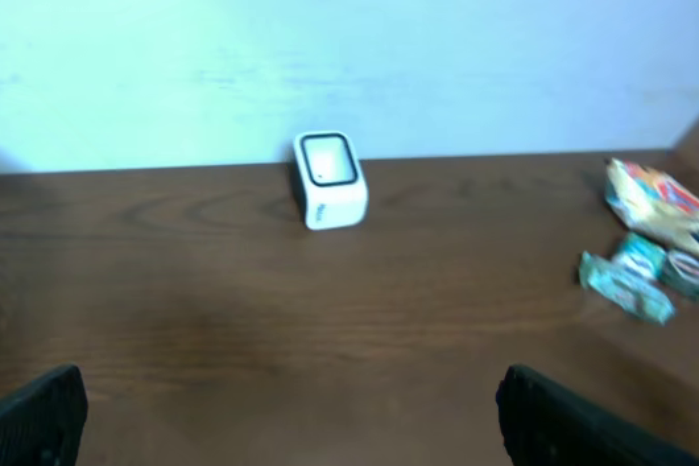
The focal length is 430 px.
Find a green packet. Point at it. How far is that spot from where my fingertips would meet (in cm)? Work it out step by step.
Where the fingertips would meet: at (283, 389), depth ≈ 9.5 cm
Green packet: at (644, 301), depth ≈ 55.4 cm
Forward = object depth - fingertip depth = 55.4 - 9.5 = 45.9 cm
Right of the fingertips ≈ 46.8 cm
Down from the fingertips ≈ 4.9 cm
Total distance = √(forward² + right² + down²) = √(45.9² + 46.8² + 4.9²) = 65.7 cm
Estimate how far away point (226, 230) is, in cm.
59.2
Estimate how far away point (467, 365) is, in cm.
50.1
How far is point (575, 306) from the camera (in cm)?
57.8
